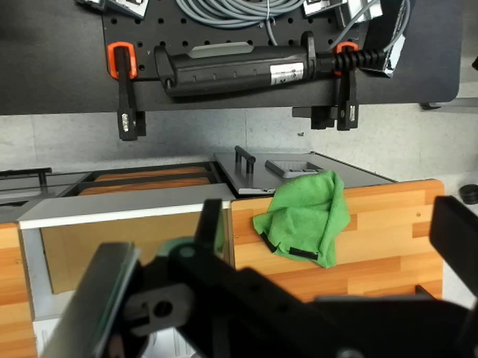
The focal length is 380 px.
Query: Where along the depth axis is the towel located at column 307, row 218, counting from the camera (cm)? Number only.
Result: 63.4
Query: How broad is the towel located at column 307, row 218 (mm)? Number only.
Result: 131
